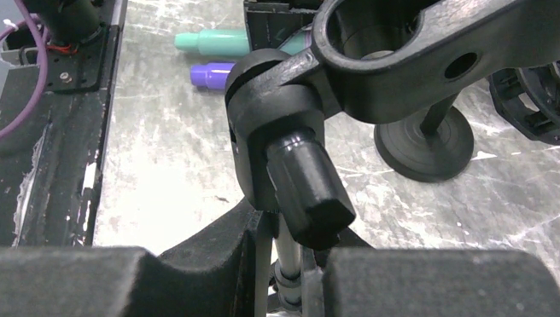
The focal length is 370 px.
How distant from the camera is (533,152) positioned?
1.320 ft

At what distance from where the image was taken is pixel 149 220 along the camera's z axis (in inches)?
15.09

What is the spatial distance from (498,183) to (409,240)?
12.4 cm

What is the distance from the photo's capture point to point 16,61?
0.487 m

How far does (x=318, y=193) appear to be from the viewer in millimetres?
63

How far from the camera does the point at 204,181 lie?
402 millimetres

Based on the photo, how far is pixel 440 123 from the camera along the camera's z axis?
38.2 cm

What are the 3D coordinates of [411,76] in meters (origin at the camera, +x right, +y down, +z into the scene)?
(0.022, -0.014, 0.061)

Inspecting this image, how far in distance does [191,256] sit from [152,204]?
0.337m

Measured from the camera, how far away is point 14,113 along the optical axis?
44.9cm

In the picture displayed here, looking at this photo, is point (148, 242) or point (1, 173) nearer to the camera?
point (148, 242)

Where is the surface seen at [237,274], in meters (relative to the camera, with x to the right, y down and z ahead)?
(-0.008, 0.023, 0.074)

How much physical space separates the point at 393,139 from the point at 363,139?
35 millimetres

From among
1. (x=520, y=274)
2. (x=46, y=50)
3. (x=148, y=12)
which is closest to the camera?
(x=520, y=274)

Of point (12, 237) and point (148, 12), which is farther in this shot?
point (148, 12)

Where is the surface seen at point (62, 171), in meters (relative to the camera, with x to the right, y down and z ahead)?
(-0.234, 0.014, 0.412)

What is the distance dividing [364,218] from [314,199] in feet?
1.066

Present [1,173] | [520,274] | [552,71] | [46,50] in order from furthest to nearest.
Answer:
[46,50]
[1,173]
[552,71]
[520,274]

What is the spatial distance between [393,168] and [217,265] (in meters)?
0.361

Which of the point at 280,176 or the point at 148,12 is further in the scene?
the point at 148,12

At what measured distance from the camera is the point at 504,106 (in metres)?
0.255

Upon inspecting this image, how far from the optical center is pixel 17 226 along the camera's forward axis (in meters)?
0.381
